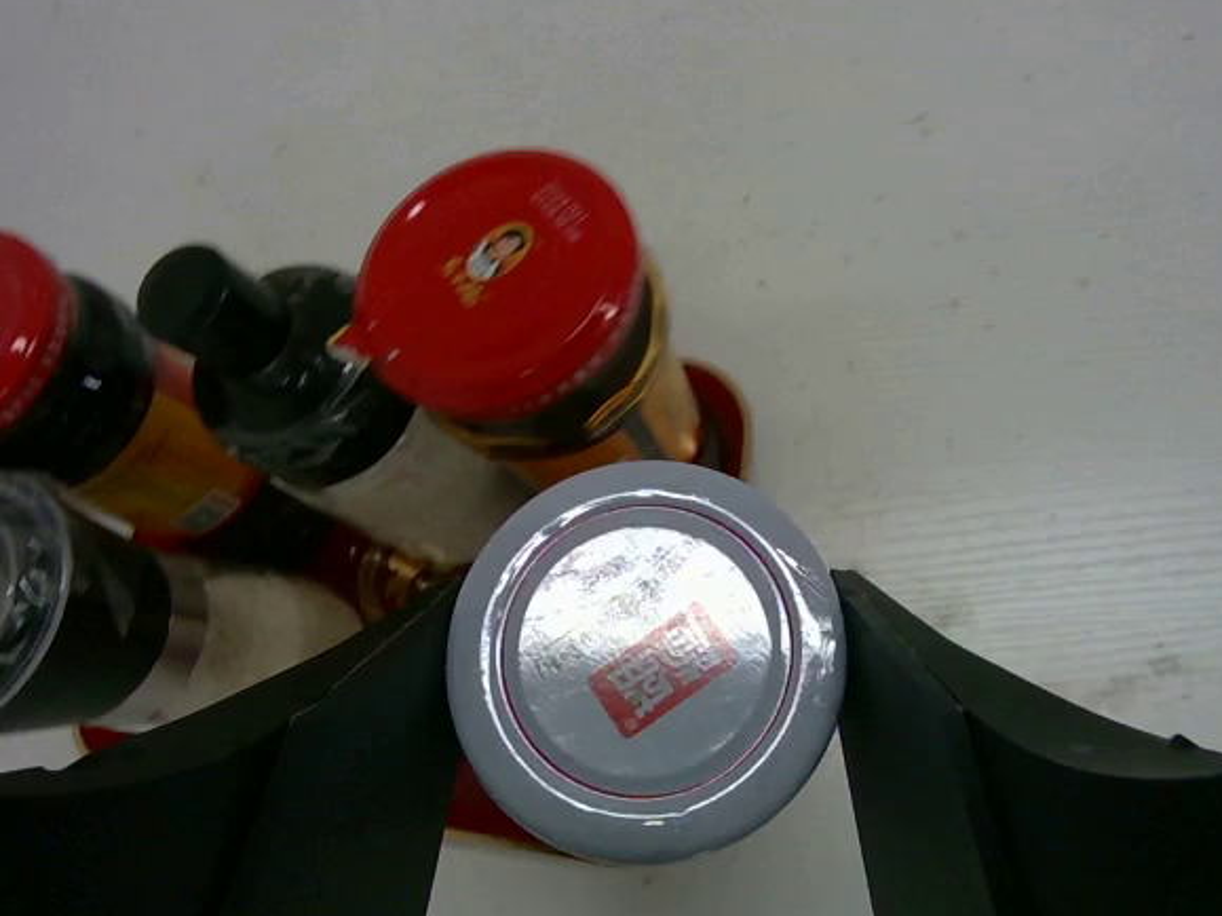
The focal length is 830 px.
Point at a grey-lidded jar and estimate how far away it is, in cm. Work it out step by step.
Location: (644, 668)
Edge pixels: (645, 463), (645, 862)
Size in pixels = 862 - 463 = 399 px
True size ≈ 5.8 cm
Depth = focal length · true size / size in pixels = 830 · 5.8 / 399 = 12.1 cm
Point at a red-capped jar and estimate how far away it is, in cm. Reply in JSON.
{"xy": [509, 290], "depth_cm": 17.5}
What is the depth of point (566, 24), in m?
0.39
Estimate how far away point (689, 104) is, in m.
0.36
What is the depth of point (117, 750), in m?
0.07
